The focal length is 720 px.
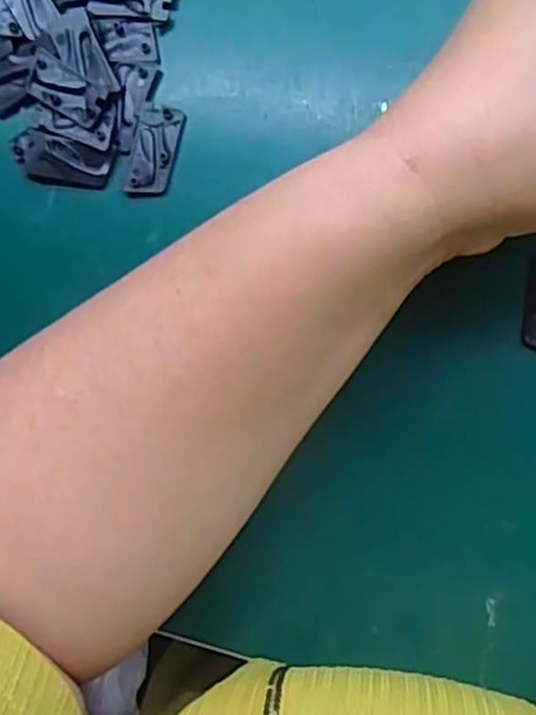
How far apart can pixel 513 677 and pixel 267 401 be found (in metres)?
0.138

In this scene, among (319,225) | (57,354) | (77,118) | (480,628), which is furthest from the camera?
(77,118)

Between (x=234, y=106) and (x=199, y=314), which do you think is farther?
(x=234, y=106)

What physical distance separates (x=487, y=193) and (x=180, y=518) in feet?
0.415

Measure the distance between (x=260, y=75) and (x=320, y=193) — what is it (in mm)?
103

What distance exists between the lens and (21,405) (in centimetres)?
20.9

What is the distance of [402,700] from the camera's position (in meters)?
0.193

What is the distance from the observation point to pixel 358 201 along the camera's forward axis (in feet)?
0.617

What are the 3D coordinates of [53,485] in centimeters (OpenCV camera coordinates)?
(-5.9, 3.5, 20.0)

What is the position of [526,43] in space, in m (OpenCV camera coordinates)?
(0.065, -0.079, 0.181)

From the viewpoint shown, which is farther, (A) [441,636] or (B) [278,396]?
(A) [441,636]

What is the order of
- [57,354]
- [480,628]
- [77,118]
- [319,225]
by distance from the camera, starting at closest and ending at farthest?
[319,225] → [57,354] → [480,628] → [77,118]

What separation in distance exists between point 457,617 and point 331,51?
211 millimetres

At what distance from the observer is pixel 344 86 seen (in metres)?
0.268

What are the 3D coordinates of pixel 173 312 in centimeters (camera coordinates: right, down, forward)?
(-2.6, -1.2, 20.1)

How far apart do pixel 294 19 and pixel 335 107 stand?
3.7cm

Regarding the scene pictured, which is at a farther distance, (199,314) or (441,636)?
(441,636)

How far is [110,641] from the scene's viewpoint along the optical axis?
22.9cm

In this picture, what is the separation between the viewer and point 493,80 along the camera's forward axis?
0.181 meters

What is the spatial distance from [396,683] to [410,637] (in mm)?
60

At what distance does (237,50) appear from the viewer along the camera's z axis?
0.905 feet

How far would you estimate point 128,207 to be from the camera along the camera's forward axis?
28.3cm

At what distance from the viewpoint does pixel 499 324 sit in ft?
0.829
